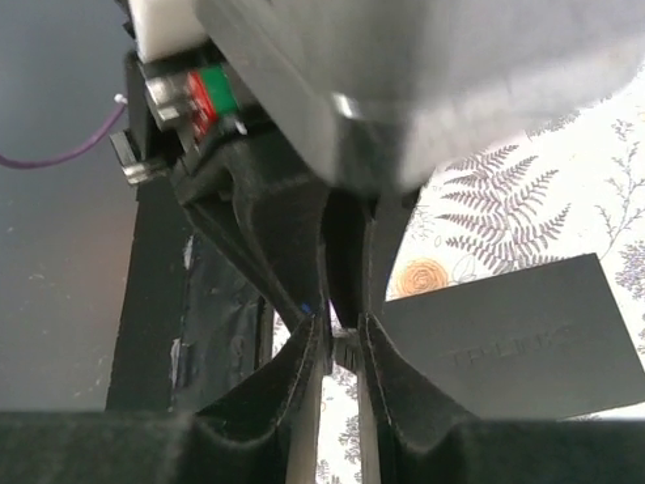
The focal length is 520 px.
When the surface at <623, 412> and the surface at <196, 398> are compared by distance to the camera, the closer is the surface at <623, 412>.
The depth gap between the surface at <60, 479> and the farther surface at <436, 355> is 303mm.
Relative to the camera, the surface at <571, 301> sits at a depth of 330mm.
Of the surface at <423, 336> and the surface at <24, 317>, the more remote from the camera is the surface at <24, 317>.
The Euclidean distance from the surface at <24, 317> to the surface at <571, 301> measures 440mm.
